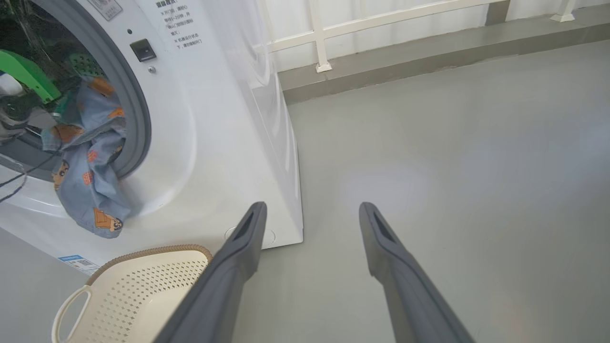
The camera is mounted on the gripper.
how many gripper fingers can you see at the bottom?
Two gripper fingers are visible.
how far between the grey gasket located at column 137, row 118 and the white railing located at column 324, row 34
0.83m
Along the viewing direction, how far away is the cream basket located at column 152, row 251?
0.46m
What is the distance between the camera and the washing machine located at column 228, row 143?
0.34m
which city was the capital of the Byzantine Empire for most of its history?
It was Constantinople, now Istanbul.
What's the camera's distance to the white railing located at column 324, row 34?
0.93m
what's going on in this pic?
Two dark gripper fingers point toward a white front-loading washer with blue printed fabric hanging out of its opening, with a cream basket on the grey floor beside it and a white railing behind.
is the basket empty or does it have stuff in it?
The part of the basket in view looks empty.
